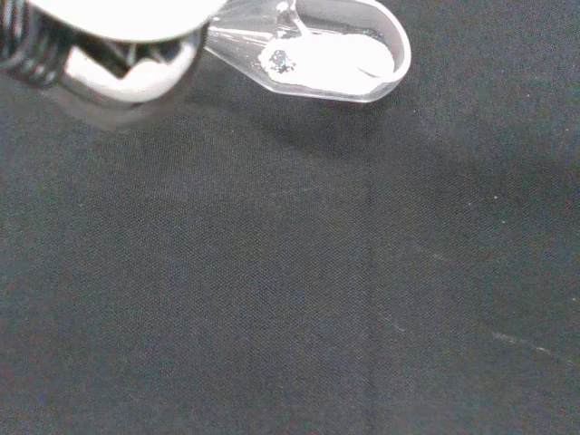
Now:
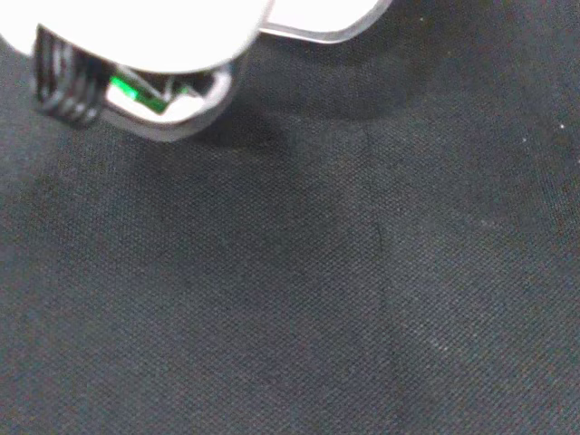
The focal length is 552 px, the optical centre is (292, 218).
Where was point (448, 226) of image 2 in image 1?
[414, 241]
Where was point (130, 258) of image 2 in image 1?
[213, 240]
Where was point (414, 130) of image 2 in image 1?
[401, 174]
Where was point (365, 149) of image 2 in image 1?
[368, 184]
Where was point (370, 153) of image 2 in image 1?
[370, 186]
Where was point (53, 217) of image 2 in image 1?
[166, 208]
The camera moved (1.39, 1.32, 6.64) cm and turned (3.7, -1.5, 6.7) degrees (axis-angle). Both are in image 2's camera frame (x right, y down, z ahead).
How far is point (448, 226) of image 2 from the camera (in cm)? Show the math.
In image 1: (414, 241)
Lens distortion: small
Corrected for the turn = (414, 241) rotated by (-3.7, 1.5, -6.7) degrees = (434, 262)
Shift in y = 262 - 226 = 36 px
Pixels from centre = 262 - 218 = 44 px
Depth = (focal length × move down - pixels from centre × move ahead) / shift = (552 × 1.32 - 44 × 6.64) / 36 = (728.64 - 292.16) / 36 = 436.48 / 36 = 12.1 cm
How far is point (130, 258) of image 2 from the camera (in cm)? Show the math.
In image 1: (213, 240)
Lens distortion: small
Corrected for the turn = (213, 240) rotated by (-3.7, 1.5, -6.7) degrees = (232, 284)
Shift in x = 232 - 130 = 102 px
Pixels from centre = 232 - 292 = -60 px
Depth = (focal length × move right - pixels from centre × move ahead) / shift = (552 × 1.39 - (-60) × 6.64) / 102 = (767.28 - (-398.4)) / 102 = 1165.68 / 102 = 11.4 cm
